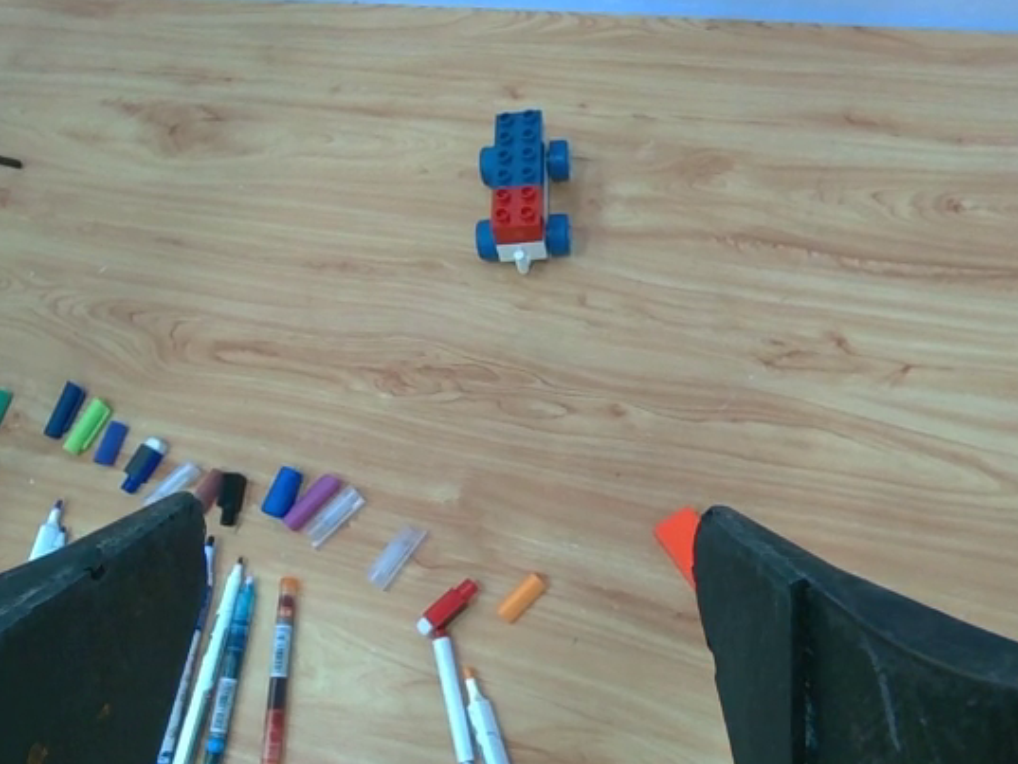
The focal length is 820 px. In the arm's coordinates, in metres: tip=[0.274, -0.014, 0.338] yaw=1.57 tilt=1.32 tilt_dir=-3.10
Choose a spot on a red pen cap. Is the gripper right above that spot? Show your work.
Red pen cap: at (446, 609)
Where the gripper would land: (569, 705)
Gap right in the picture: about -0.067 m
Gap up in the picture: about 0.052 m
Picture right, in the arm's axes = (cos(yaw), sin(yaw)) = (cos(1.57), sin(1.57)) = (0.001, 1.000)
Picture up, in the arm's axes = (-sin(yaw), cos(yaw)) = (-1.000, 0.001)
Move = gap right * picture right + gap up * picture up = -0.067 * (0.001, 1.000) + 0.052 * (-1.000, 0.001) = (-0.052, -0.067) m
Goal = tip + move = (0.274, -0.014) + (-0.052, -0.067) = (0.222, -0.081) m
Distance to move = sqrt((-0.052)^2 + (-0.067)^2) = 0.085 m
Lined up (within 0.02 m)? 0.085 >= 0.02, so no
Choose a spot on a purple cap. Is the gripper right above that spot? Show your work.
Purple cap: at (325, 488)
Where the gripper would land: (569, 705)
Gap right in the picture: about -0.147 m
Gap up in the picture: about 0.131 m
Picture right, in the arm's axes = (cos(yaw), sin(yaw)) = (cos(1.57), sin(1.57)) = (0.001, 1.000)
Picture up, in the arm's axes = (-sin(yaw), cos(yaw)) = (-1.000, 0.001)
Move = gap right * picture right + gap up * picture up = -0.147 * (0.001, 1.000) + 0.131 * (-1.000, 0.001) = (-0.131, -0.147) m
Goal = tip + move = (0.274, -0.014) + (-0.131, -0.147) = (0.143, -0.161) m
Distance to move = sqrt((-0.131)^2 + (-0.147)^2) = 0.197 m
Lined up (within 0.02 m)? 0.197 >= 0.02, so no
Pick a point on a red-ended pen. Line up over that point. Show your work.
Red-ended pen: at (290, 582)
Where the gripper would land: (569, 705)
Gap right in the picture: about -0.166 m
Gap up in the picture: about 0.073 m
Picture right, in the arm's axes = (cos(yaw), sin(yaw)) = (cos(1.57), sin(1.57)) = (0.001, 1.000)
Picture up, in the arm's axes = (-sin(yaw), cos(yaw)) = (-1.000, 0.001)
Move = gap right * picture right + gap up * picture up = -0.166 * (0.001, 1.000) + 0.073 * (-1.000, 0.001) = (-0.073, -0.166) m
Goal = tip + move = (0.274, -0.014) + (-0.073, -0.166) = (0.201, -0.180) m
Distance to move = sqrt((-0.073)^2 + (-0.166)^2) = 0.181 m
Lined up already (within 0.02 m)? 0.181 >= 0.02, so no
